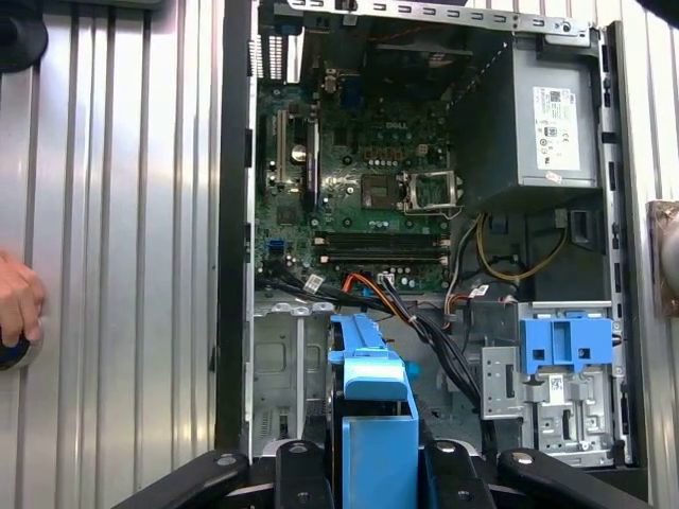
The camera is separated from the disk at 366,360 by 5.0 inches.
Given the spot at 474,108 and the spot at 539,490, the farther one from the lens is the spot at 474,108.
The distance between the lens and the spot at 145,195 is 19.1 inches.
